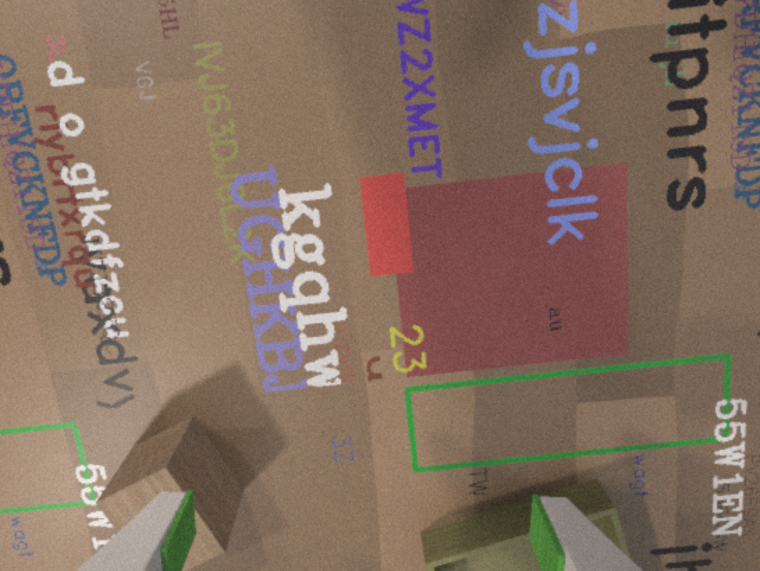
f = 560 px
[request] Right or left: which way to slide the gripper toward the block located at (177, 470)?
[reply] Left, judging by the image.
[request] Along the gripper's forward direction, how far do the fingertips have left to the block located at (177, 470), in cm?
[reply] It's 9.5cm.
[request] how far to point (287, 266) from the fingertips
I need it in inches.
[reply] I'd put it at 5.4in.
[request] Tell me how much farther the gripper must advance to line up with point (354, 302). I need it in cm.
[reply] 13.2cm from the fingertips.
